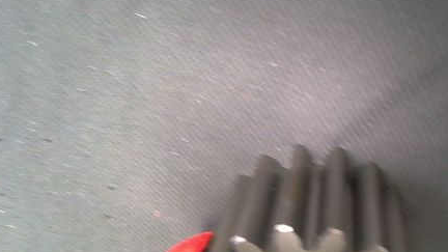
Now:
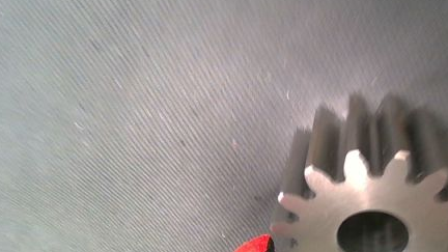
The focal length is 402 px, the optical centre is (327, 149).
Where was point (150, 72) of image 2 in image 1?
[60, 155]
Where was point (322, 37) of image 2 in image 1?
[219, 108]
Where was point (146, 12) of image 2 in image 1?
[40, 101]
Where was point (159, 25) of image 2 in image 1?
[56, 112]
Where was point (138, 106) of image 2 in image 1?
[56, 186]
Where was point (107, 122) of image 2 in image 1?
[31, 204]
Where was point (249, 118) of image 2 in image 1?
[167, 189]
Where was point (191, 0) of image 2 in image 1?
[81, 86]
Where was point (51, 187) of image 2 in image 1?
out of view
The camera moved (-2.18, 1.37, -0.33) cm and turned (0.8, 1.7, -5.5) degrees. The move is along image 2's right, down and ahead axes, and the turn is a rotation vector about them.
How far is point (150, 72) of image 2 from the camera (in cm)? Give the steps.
In image 1: (60, 155)
Lens distortion: small
Corrected for the turn = (60, 155) rotated by (-0.8, -1.7, 5.5) degrees = (43, 134)
Disparity in x = 43 - 150 = -107 px
Pixels from centre = 43 - 327 = -284 px
Depth = (focal length · move right - pixels from centre · move ahead) / disparity = (402 · (-2.18) - (-284) · (-0.33)) / (-107) = (-876.36 - 93.72) / (-107) = -970.08 / (-107) = 9.1 cm
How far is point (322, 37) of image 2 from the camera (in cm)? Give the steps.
In image 1: (219, 108)
Lens distortion: small
Corrected for the turn = (219, 108) rotated by (-0.8, -1.7, 5.5) degrees = (211, 103)
Disparity in x = 211 - 322 = -111 px
Pixels from centre = 211 - 327 = -116 px
Depth = (focal length · move right - pixels from centre · move ahead) / disparity = (402 · (-2.18) - (-116) · (-0.33)) / (-111) = (-876.36 - 38.28) / (-111) = -914.64 / (-111) = 8.2 cm
